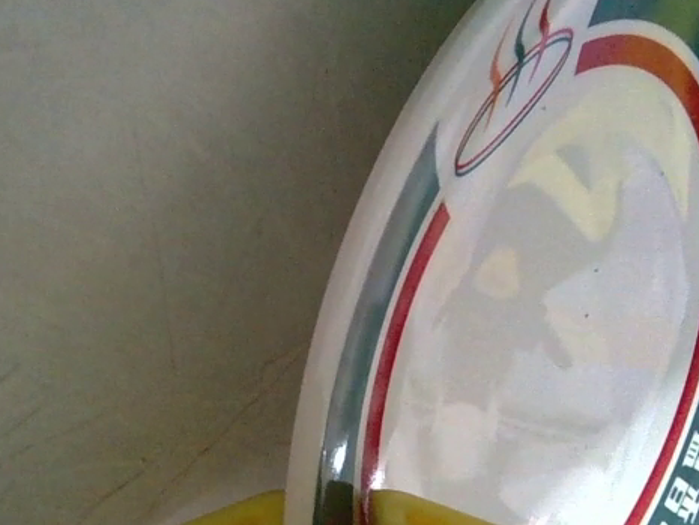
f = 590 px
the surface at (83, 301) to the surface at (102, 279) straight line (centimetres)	0.4
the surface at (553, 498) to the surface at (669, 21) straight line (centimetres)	11.3
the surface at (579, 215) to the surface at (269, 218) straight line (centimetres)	7.3
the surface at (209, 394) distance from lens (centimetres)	8.7
